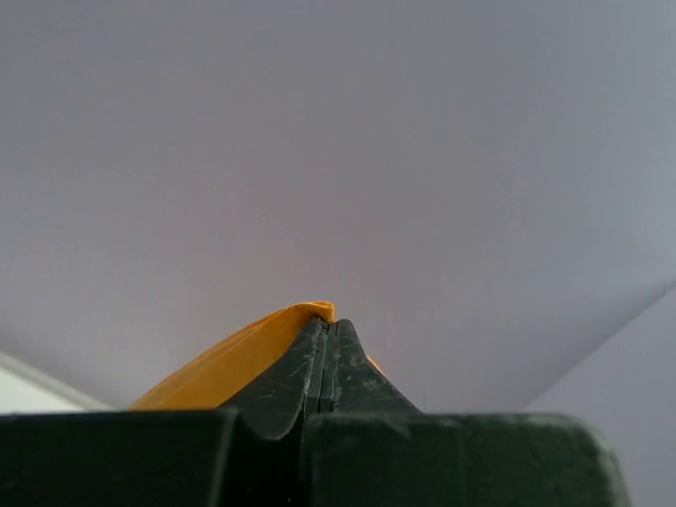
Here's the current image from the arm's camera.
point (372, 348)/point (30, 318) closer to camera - Point (30, 318)
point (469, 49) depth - 63.0 centimetres
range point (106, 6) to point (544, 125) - 57.9 centimetres
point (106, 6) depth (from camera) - 54.3 centimetres
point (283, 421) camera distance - 7.2 centimetres
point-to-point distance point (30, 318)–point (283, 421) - 75.0 centimetres
